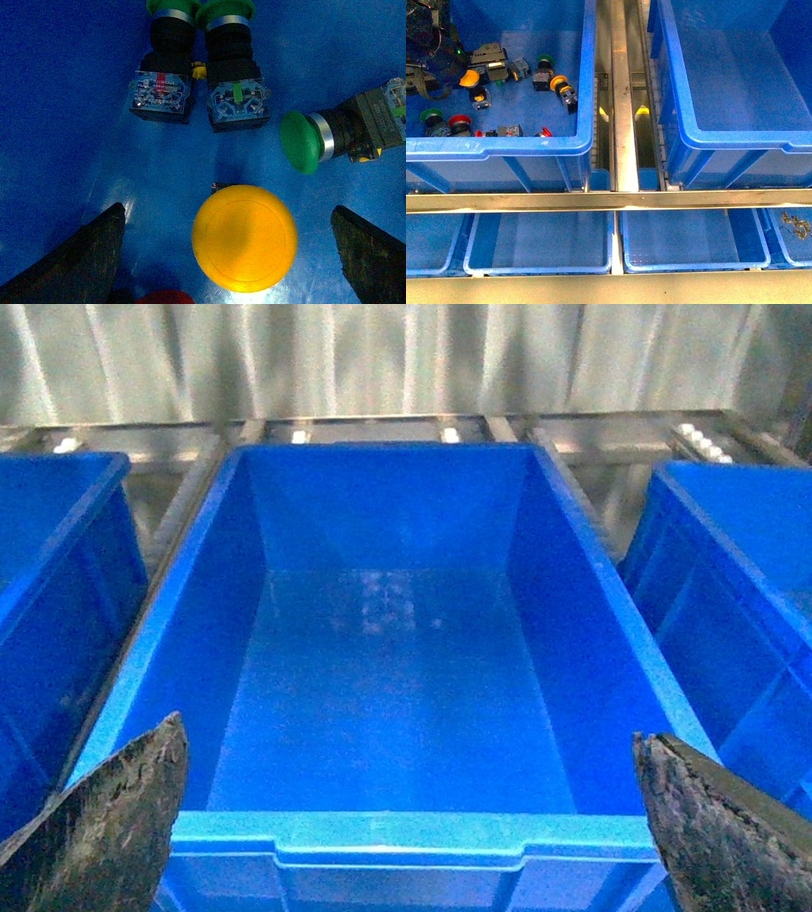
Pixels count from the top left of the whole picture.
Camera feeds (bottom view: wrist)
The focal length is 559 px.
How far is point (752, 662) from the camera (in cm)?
42.9
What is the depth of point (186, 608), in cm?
46.3
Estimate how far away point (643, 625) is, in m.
0.405
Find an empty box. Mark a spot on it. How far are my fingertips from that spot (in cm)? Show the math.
Where the fingertips would meet: at (408, 747), depth ~ 10.0 cm
Empty box: at (402, 658), depth ~ 63.7 cm
Ahead = object depth - fingertip depth = 63.7 - 10.0 = 53.7 cm
Right of the fingertips ~ 3.4 cm
Down from the fingertips ~ 1.9 cm
Total distance = sqrt(ahead**2 + right**2 + down**2) = sqrt(53.7**2 + 3.4**2 + 1.9**2) = 53.8 cm
